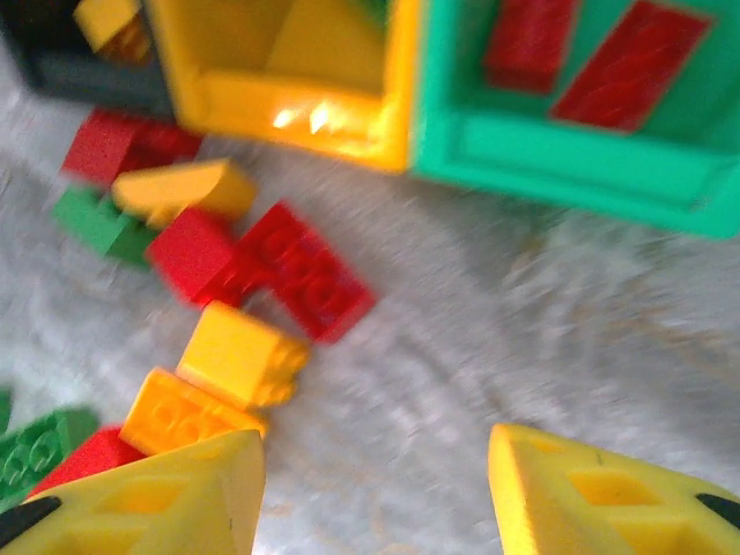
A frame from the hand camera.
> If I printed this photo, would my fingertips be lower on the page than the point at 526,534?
Nope
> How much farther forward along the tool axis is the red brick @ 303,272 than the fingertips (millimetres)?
About 116 mm
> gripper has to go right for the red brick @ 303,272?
Nope
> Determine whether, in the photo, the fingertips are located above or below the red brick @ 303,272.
Below
